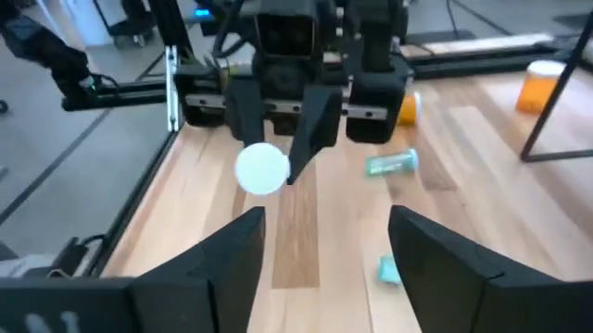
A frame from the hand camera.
The distance from the camera to the white cap seen at [262, 166] comes out to 5.9 in.
The real-world width of the white cap seen at [262, 166] is close to 1.0 in.
